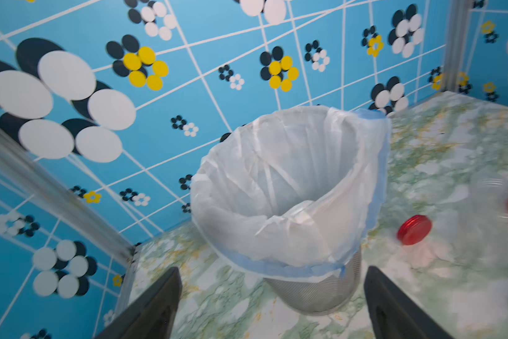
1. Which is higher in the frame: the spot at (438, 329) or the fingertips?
the fingertips
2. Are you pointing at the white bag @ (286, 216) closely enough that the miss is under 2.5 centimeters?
nope
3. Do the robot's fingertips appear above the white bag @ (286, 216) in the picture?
nope
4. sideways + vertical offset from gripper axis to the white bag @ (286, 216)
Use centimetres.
right 1.8 centimeters and down 5.0 centimeters
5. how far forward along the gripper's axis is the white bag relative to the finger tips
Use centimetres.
9.5 centimeters
